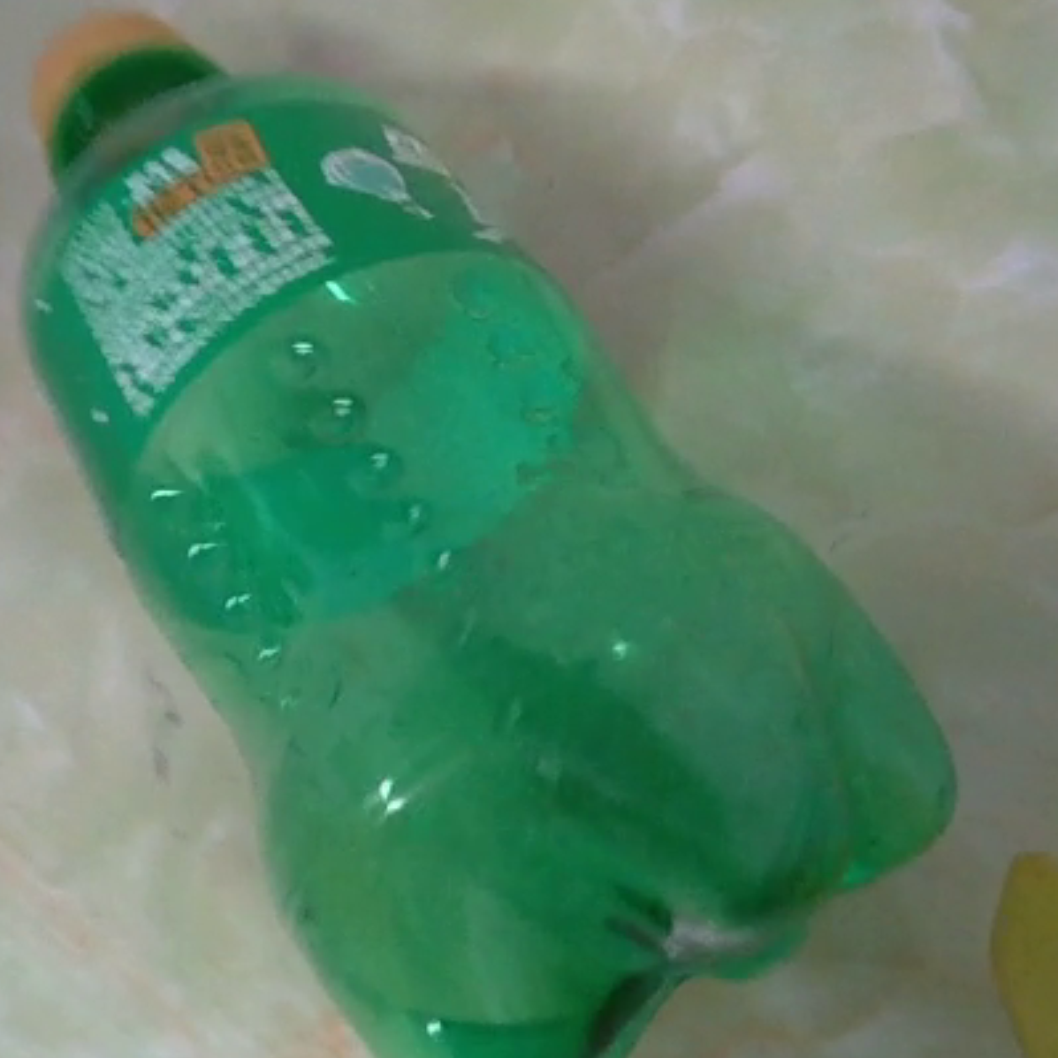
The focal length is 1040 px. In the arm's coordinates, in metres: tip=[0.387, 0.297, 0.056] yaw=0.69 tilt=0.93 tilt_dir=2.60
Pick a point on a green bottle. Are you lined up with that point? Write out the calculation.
Green bottle: pixel (454, 648)
Where the gripper would land if lowered straight down: (477, 917)
Error right in the image ≈ 0.006 m (measured in the arm's xy plane; from this camera angle, the point appears left of the landing spot)
Error up in the image ≈ 0.020 m
Image right, in the arm's axes = (cos(yaw), sin(yaw)) = (cos(0.69), sin(0.69)) = (0.771, 0.637)
Image up, in the arm's axes = (-sin(yaw), cos(yaw)) = (-0.637, 0.771)
Move = error right × image right + error up × image up = 0.006 × (0.771, 0.637) + 0.020 × (-0.637, 0.771) = (-0.008, 0.019) m
Target = tip + move = (0.387, 0.297) + (-0.008, 0.019) = (0.379, 0.316) m
Distance to move = √((-0.008)² + 0.019²) = 0.021 m
Lined up (within 0.02 m)? 0.021 ≥ 0.02, so no
